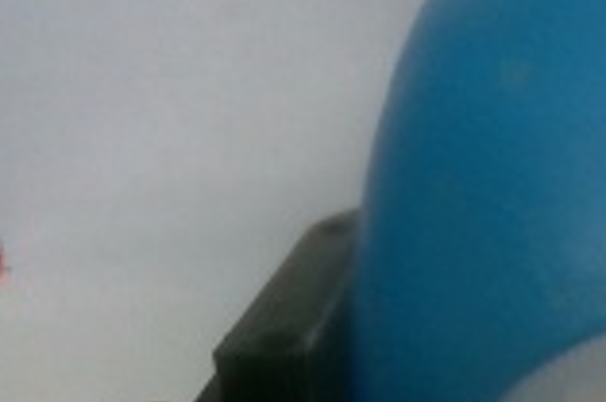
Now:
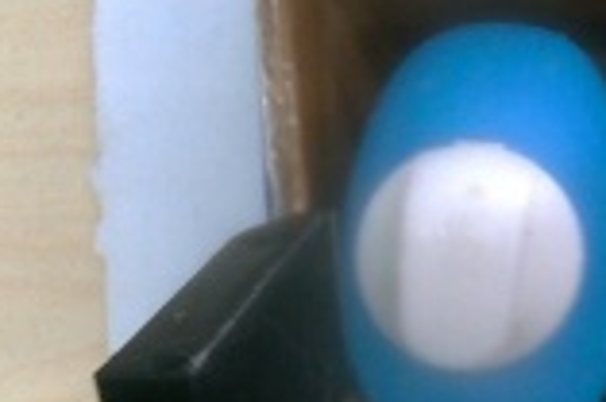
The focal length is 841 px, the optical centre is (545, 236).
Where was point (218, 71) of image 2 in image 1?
out of view
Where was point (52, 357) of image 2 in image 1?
out of view
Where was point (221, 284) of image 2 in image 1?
on the gripper
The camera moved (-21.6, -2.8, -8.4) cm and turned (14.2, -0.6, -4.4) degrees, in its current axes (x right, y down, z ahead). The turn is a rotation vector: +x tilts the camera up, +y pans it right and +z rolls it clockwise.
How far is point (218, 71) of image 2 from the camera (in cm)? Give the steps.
In image 1: out of view, so can't triangulate
Depth ≈ 32.1 cm
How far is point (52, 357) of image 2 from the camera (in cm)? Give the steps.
In image 1: out of view, so can't triangulate
Depth ≈ 33.1 cm
